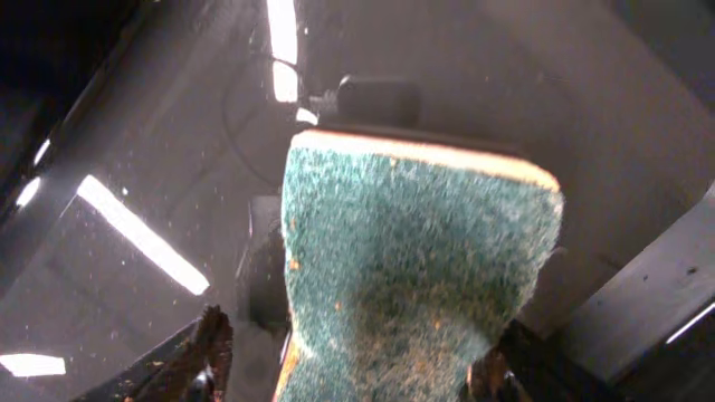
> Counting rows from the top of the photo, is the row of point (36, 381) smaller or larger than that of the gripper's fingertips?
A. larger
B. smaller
A
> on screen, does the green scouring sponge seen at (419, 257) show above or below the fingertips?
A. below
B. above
B
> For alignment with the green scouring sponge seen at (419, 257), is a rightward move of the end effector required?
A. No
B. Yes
B
